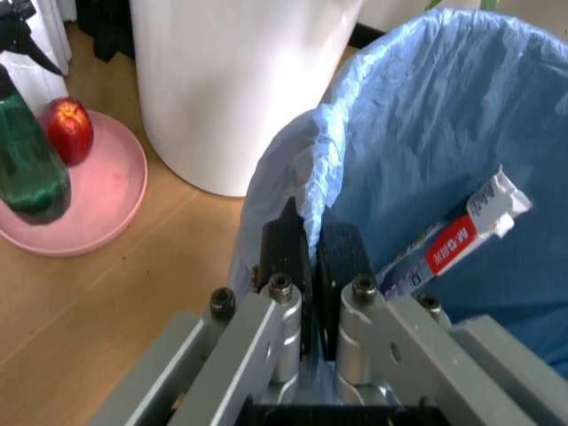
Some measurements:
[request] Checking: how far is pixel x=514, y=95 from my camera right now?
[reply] Approximately 7.2in
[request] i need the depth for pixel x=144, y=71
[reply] Approximately 17.9in
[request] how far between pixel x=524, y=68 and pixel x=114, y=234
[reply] Approximately 19.5in
